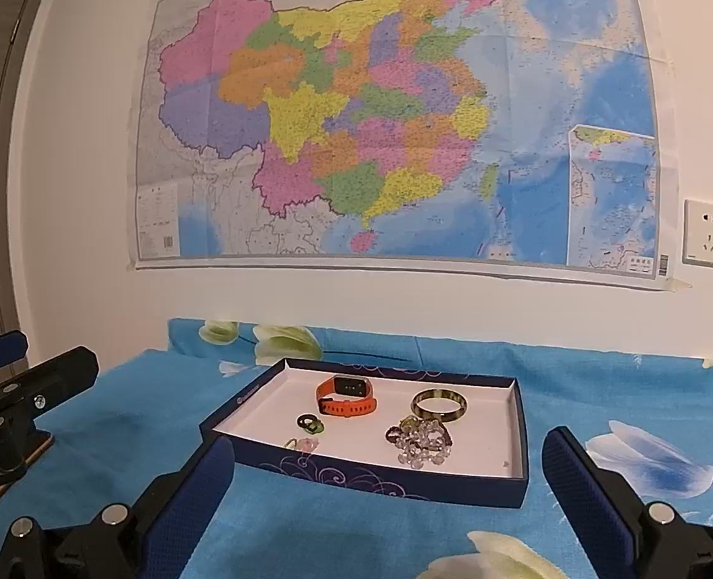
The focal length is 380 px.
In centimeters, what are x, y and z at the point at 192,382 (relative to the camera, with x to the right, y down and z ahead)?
(-23.0, 12.3, 48.3)

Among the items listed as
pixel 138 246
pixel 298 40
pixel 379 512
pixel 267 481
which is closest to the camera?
pixel 379 512

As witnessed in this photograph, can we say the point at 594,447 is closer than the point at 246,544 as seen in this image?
No

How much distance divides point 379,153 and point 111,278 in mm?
659

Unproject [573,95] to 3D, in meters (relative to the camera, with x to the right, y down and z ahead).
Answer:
(0.273, -0.262, 0.392)

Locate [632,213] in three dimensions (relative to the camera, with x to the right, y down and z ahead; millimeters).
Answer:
(353, -109, 394)

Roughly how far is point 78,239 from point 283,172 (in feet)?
2.116

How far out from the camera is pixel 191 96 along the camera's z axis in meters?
0.589

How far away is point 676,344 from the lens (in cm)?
39.2

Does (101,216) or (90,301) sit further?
(90,301)

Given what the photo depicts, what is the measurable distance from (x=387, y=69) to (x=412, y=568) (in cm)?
55.8

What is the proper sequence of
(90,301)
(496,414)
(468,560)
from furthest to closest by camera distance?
(90,301) → (496,414) → (468,560)

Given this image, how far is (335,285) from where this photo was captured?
1.821ft

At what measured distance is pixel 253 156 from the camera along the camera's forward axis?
1.853 ft

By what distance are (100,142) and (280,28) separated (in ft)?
1.677

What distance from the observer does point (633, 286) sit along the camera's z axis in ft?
1.338

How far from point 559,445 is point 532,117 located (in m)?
0.456

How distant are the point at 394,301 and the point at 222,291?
0.303m

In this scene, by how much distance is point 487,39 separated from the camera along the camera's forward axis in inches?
16.27

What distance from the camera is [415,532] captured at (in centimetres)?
22.9

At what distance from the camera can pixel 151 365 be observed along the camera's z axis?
54.3cm

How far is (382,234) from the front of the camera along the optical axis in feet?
1.696

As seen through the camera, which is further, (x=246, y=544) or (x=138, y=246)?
(x=138, y=246)
